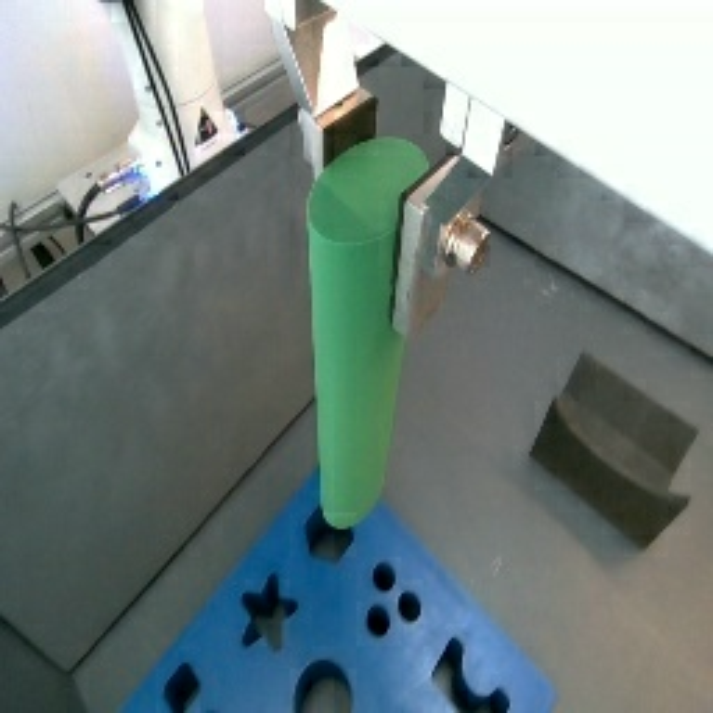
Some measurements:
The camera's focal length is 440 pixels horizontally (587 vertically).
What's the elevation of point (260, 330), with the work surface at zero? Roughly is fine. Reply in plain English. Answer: It's 7 centimeters up.
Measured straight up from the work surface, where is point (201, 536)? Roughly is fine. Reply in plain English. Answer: Its height is 0 centimeters.
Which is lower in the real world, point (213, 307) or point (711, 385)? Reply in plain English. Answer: It's point (711, 385).
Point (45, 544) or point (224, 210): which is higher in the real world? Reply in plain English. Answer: Point (224, 210) is higher.
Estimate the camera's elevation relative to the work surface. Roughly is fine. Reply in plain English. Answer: It's 41 centimeters up.
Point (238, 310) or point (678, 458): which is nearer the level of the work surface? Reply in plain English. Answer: It's point (678, 458).
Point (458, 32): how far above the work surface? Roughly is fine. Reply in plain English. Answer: Its height is 38 centimeters.
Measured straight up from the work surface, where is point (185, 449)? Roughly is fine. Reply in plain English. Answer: Its height is 5 centimeters.
